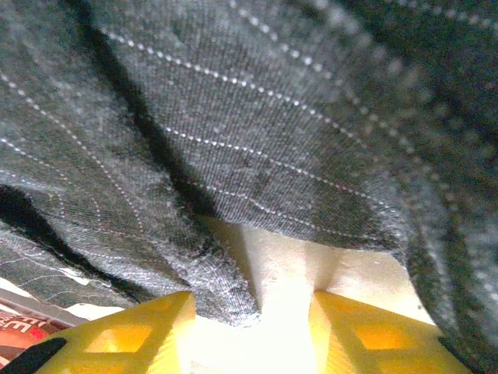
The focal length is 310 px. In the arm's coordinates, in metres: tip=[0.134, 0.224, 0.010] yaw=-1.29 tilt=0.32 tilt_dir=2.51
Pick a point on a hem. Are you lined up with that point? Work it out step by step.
Hem: at (226, 296)
Where the gripper would land: (251, 306)
Error right in the picture ≈ -0.007 m
Error up in the picture ≈ 0.008 m
Picture right, in the arm's axes = (cos(yaw), sin(yaw)) = (cos(-1.29), sin(-1.29)) = (0.277, -0.961)
Picture up, in the arm's axes = (-sin(yaw), cos(yaw)) = (0.961, 0.277)
Move = error right · picture right + error up · picture up = -0.007 · (0.277, -0.961) + 0.008 · (0.961, 0.277) = (0.006, 0.009) m
New position = tip + move = (0.134, 0.224) + (0.006, 0.009) = (0.140, 0.233) m
Length of the move = √(0.006² + 0.009²) = 0.011 m
Lined up (within 0.02 m)? 0.011 < 0.02, so yes
